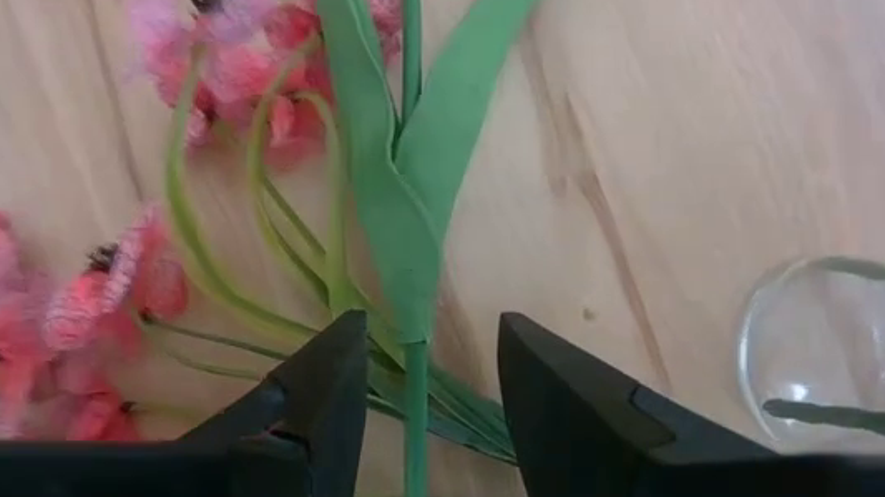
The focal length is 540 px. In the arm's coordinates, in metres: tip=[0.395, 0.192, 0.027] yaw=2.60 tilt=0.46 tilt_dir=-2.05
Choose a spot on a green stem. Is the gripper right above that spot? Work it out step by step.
Green stem: pixel (414, 433)
Spot straight below the gripper: (435, 327)
Gap right in the image ≈ -0.004 m
Gap up in the image ≈ -0.024 m
Image right, in the arm's axes = (cos(yaw), sin(yaw)) = (cos(2.60), sin(2.60)) = (-0.857, 0.516)
Image up, in the arm's axes = (-sin(yaw), cos(yaw)) = (-0.516, -0.857)
Move = gap right × image right + gap up × image up = -0.004 × (-0.857, 0.516) + (-0.024) × (-0.516, -0.857) = (0.016, 0.019) m
New position = tip + move = (0.395, 0.192) + (0.016, 0.019) = (0.411, 0.211) m
Length of the move = √(0.016² + 0.019²) = 0.025 m
Lined up (within 0.02 m)? 0.025 ≥ 0.02, so no
